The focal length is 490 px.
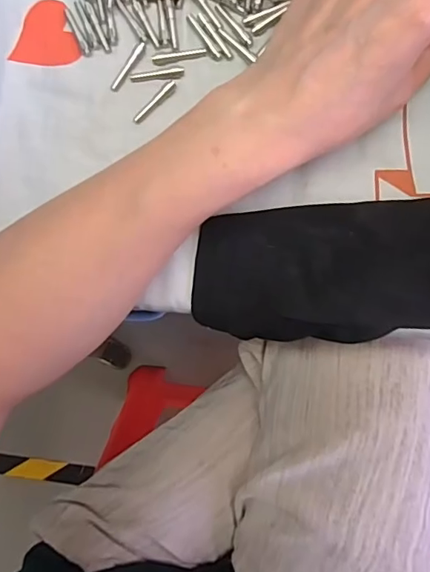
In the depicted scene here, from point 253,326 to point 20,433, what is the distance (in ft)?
2.868

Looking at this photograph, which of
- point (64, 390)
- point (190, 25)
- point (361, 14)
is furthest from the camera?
point (64, 390)

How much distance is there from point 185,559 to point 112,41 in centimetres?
39.0

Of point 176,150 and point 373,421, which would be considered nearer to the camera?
point 176,150

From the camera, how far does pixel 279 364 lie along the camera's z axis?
404mm

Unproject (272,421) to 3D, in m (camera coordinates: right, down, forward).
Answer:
(0.044, 0.103, 0.399)

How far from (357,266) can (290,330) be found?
0.047 m

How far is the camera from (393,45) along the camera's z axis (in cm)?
18.7

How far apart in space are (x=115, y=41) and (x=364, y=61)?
13.7cm

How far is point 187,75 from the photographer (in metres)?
0.248

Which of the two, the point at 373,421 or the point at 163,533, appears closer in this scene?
the point at 373,421

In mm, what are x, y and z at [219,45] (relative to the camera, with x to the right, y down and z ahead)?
(3, -128, 243)

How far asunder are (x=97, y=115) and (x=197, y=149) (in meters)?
0.083

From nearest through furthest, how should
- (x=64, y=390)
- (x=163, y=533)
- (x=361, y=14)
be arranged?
(x=361, y=14) → (x=163, y=533) → (x=64, y=390)

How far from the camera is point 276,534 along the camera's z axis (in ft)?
1.293

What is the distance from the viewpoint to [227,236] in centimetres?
25.0

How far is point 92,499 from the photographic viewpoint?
0.438 meters

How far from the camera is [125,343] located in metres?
1.019

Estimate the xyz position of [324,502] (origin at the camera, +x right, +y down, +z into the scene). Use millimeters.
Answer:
(76, 150, 369)

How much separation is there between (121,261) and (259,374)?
0.811 feet

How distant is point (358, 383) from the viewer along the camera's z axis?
355 mm

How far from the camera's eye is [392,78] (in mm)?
200

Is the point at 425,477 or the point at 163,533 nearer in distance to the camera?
the point at 425,477
